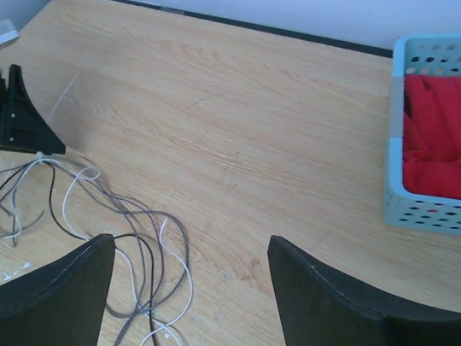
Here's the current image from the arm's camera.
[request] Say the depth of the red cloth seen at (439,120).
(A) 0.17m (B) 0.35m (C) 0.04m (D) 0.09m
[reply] B
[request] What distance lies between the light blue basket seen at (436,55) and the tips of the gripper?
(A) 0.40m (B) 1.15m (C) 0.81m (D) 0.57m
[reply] A
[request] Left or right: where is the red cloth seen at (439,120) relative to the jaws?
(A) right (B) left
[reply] A
